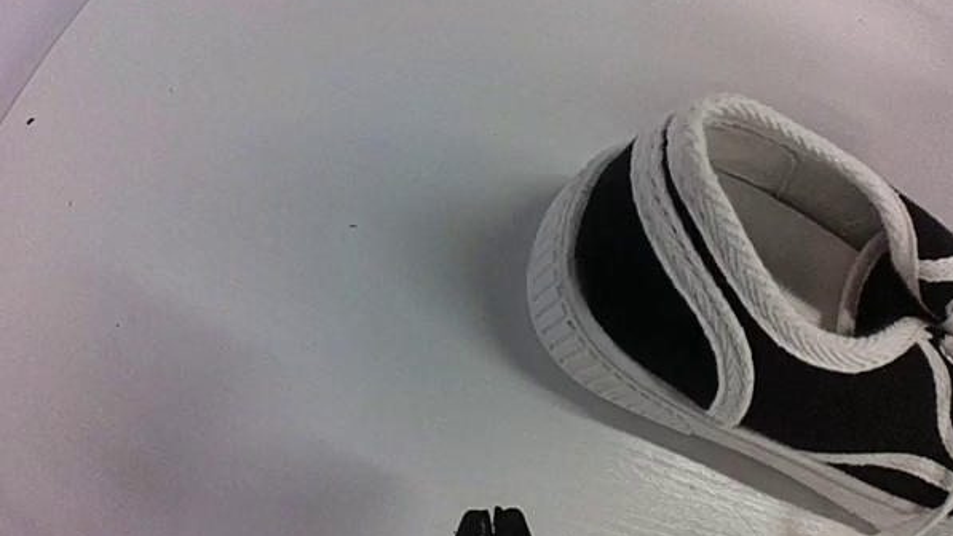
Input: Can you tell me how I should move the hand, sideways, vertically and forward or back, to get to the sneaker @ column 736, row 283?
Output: 0.046 m right, 0.041 m up, 0.024 m forward
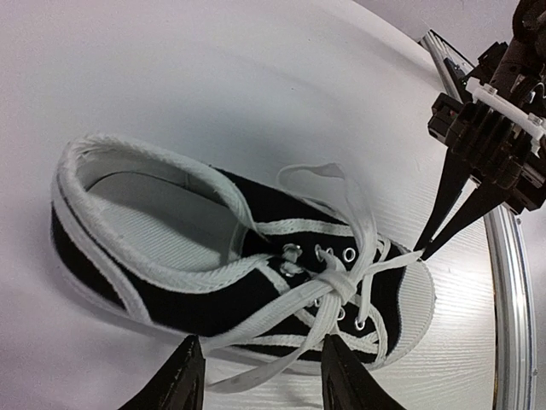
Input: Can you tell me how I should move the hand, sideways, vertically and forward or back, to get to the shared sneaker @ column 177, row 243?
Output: 0.042 m left, 0.011 m up, 0.051 m forward
